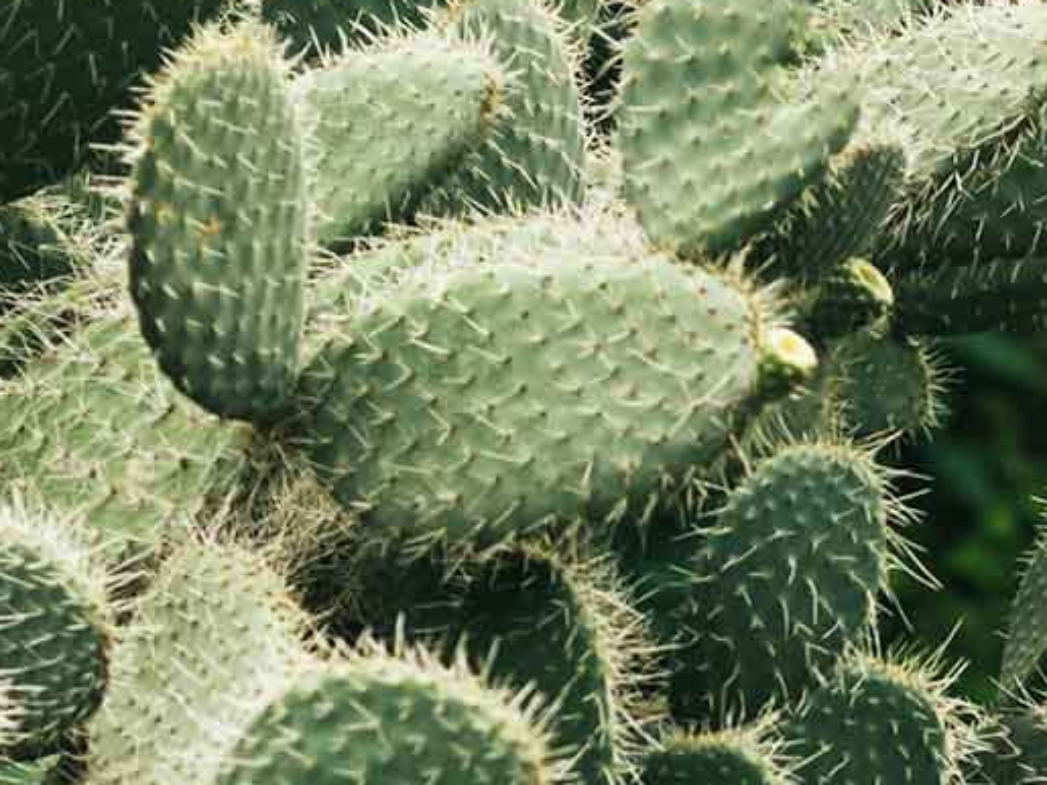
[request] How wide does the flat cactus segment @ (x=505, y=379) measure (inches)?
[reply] about 4.8 in
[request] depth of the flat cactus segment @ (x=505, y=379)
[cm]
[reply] about 227.1 cm
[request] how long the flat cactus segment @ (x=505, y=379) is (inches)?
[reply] about 9.1 in
